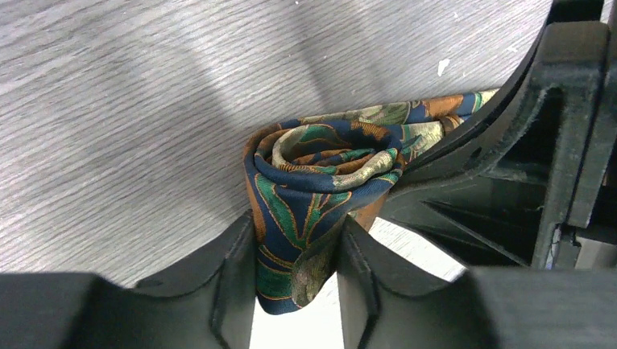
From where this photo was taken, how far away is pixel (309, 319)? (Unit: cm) 20.3 cm
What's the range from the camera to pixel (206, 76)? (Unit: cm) 13.3 cm
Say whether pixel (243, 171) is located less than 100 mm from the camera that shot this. no
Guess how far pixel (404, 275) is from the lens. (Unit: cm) 7.6 cm
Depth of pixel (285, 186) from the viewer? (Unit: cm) 11.6 cm
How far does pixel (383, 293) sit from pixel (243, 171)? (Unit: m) 0.101 m
